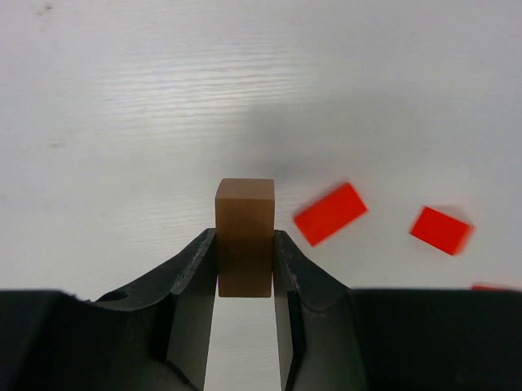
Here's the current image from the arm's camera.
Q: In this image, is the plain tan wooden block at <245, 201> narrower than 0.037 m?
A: yes
